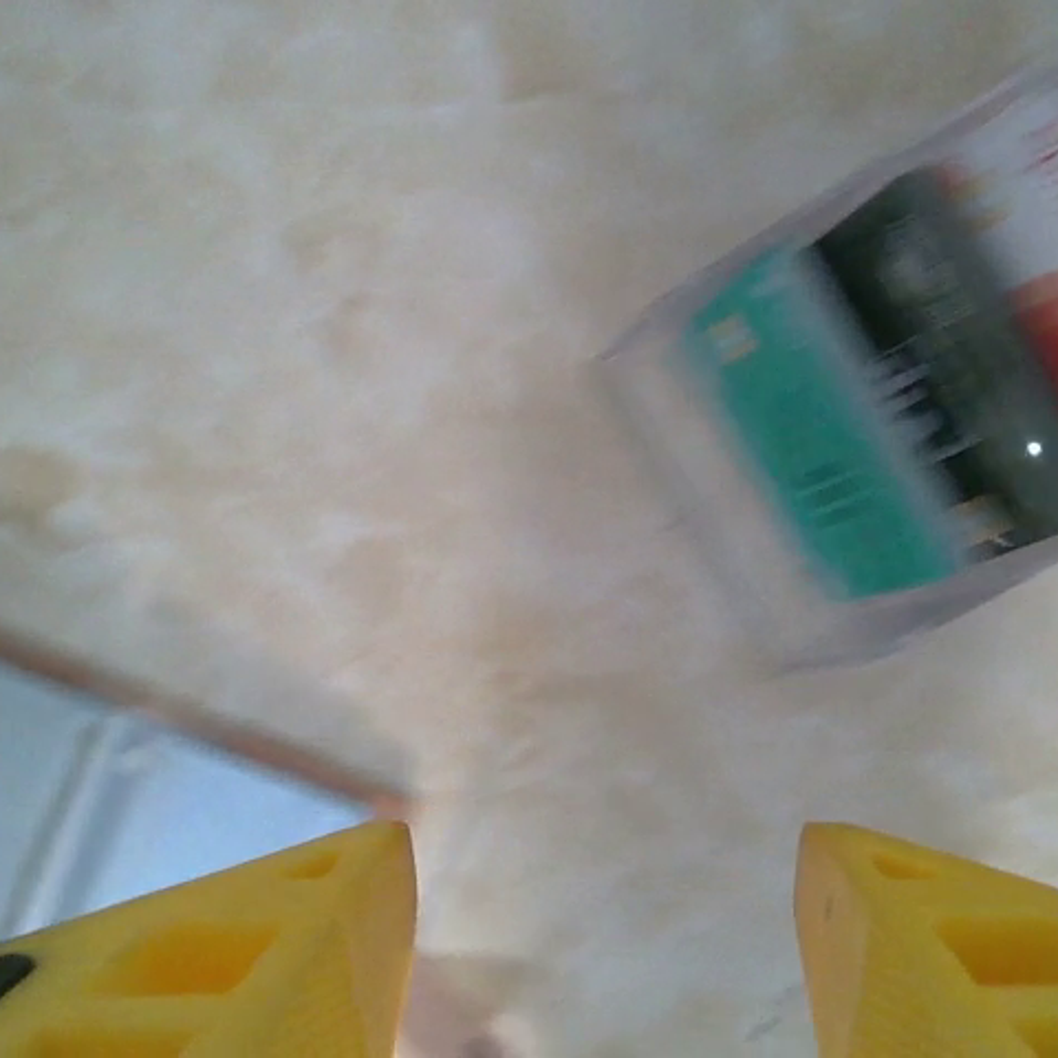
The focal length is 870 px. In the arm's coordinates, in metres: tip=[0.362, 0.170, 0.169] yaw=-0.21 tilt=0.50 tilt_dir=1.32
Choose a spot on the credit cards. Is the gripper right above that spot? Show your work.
Credit cards: pixel (955, 364)
Going straight down, the gripper lands at: (590, 687)
Offset right in the picture ≈ 0.085 m
Offset up in the picture ≈ 0.081 m
Picture right, in the arm's axes = (cos(yaw), sin(yaw)) = (cos(-0.21), sin(-0.21)) = (0.978, -0.208)
Picture up, in the arm's axes = (-sin(yaw), cos(yaw)) = (0.208, 0.978)
Move = offset right · picture right + offset up · picture up = 0.085 · (0.978, -0.208) + 0.081 · (0.208, 0.978) = (0.100, 0.062) m
New position = tip + move = (0.362, 0.170) + (0.100, 0.062) = (0.462, 0.232) m
Distance to move = √(0.100² + 0.062²) = 0.118 m
Lined up (within 0.02 m)? 0.118 ≥ 0.02, so no
